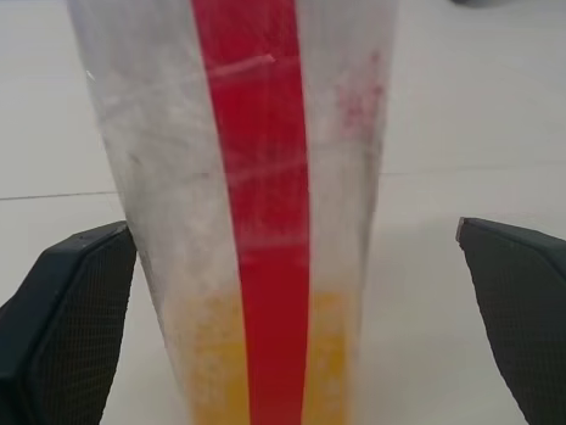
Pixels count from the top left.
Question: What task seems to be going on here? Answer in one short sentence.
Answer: The gripper seems to be picking up or handling a pale package with a red stripe and a yellow-orange lower part.

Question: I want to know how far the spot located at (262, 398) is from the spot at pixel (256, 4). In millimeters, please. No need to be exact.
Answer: 87mm

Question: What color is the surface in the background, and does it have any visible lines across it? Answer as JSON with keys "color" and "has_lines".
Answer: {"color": "white", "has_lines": true}

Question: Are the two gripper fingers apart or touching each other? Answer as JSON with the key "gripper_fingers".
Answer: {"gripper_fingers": "apart"}

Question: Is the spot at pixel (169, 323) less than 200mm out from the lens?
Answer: yes

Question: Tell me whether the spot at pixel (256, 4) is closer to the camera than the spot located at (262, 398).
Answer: yes

